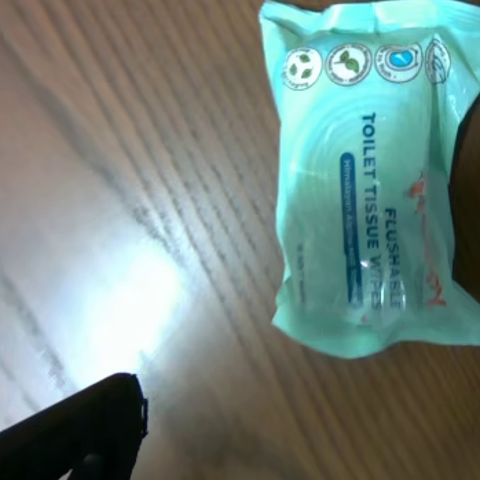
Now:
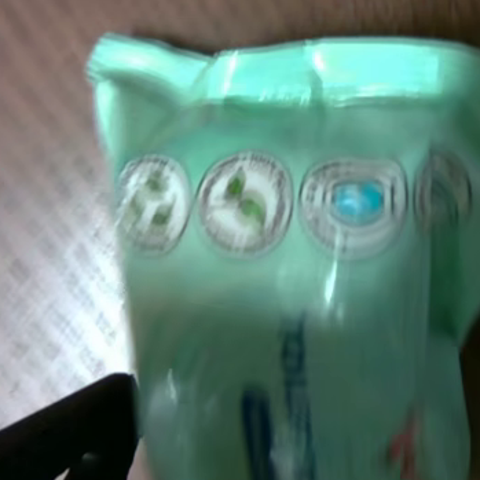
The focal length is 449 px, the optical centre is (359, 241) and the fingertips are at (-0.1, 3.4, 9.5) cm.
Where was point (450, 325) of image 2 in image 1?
[441, 159]
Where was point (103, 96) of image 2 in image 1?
[267, 27]
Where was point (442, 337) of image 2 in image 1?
[437, 169]
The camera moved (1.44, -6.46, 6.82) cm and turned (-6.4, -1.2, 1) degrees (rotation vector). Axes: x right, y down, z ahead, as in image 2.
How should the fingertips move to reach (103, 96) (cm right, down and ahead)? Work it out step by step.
Same point in image 1: (267, 27)
Lens distortion: small
Corrected for the turn = (267, 27) rotated by (6.4, 1.2, -1) degrees = (267, -35)
Shift in x = 267 - 103 = 164 px
Pixels from centre = 267 - 359 = -92 px
Depth = (focal length * move right - pixels from centre * move ahead) / shift = (449 * 1.44 - (-92) * 6.82) / 164 = (646.56 - (-627.44)) / 164 = 1274 / 164 = 7.8 cm
Right of the camera = (x - centre x) * depth / focal length = (103 - 359) * 7.8 / 449 = -4.4 cm
Down from the camera = (y - centre y) * depth / focal length = (96 - 241) * 7.8 / 449 = -2.5 cm
Offset = (right, down, depth) - fingertips = (-4.4, -2.5, 7.8) - (-0.1, 3.4, 9.5) = (-4.3, -5.9, -1.7) cm
If I closed now, would that point be between the fingertips? no
